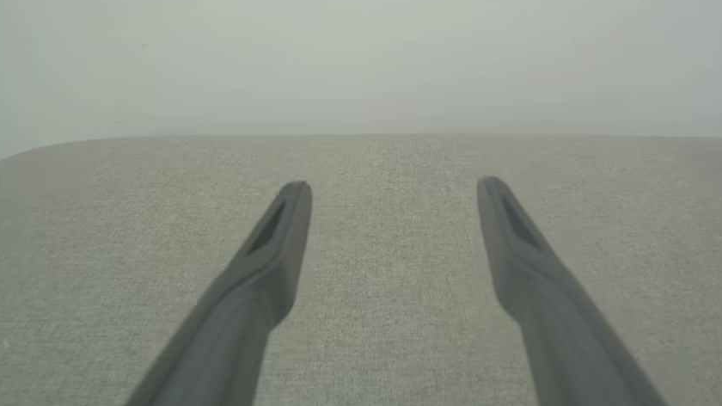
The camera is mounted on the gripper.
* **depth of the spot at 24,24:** 577 mm
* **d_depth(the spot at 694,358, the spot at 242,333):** 132 mm
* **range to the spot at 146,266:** 287 mm
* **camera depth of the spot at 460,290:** 253 mm
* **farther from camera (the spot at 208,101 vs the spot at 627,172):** The spot at 208,101
